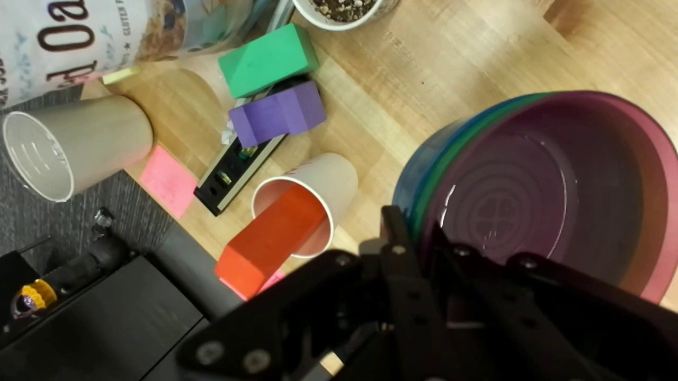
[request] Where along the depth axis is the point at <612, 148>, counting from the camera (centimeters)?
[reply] 17.0 centimeters
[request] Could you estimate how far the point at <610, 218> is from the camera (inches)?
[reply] 7.1 inches
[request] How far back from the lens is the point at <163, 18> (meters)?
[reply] 0.230 meters
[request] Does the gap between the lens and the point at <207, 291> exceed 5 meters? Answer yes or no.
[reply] no
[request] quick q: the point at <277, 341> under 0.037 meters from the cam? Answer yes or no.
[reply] no
